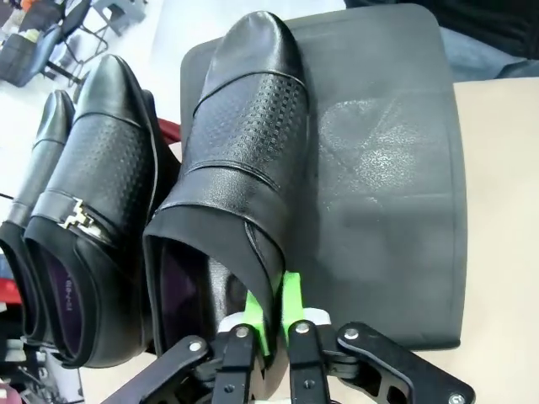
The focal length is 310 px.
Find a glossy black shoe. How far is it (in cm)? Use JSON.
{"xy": [214, 237], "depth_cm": 11.8}
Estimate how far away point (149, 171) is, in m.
0.226
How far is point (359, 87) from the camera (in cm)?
18.7
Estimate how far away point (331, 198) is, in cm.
19.8
